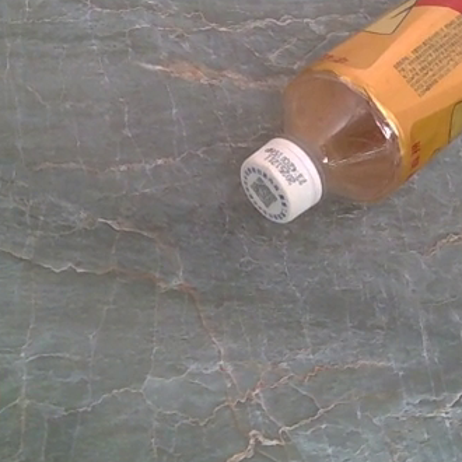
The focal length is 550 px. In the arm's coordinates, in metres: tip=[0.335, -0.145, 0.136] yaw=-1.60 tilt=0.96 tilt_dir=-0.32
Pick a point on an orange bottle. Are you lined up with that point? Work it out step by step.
Orange bottle: at (433, 86)
Spot straight below the gripper: (143, 407)
Error right in the picture ≈ 0.096 m
Error up in the picture ≈ 0.118 m
Picture right, in the arm's axes = (cos(yaw), sin(yaw)) = (cos(-1.60), sin(-1.60)) = (-0.029, -1.000)
Picture up, in the arm's axes = (-sin(yaw), cos(yaw)) = (1.000, -0.029)
Move = error right × picture right + error up × picture up = 0.096 × (-0.029, -1.000) + 0.118 × (1.000, -0.029) = (0.115, -0.099) m
New position = tip + move = (0.335, -0.145) + (0.115, -0.099) = (0.450, -0.244) m
Distance to move = √(0.115² + (-0.099)²) = 0.152 m
Lined up (within 0.02 m)? 0.152 ≥ 0.02, so no
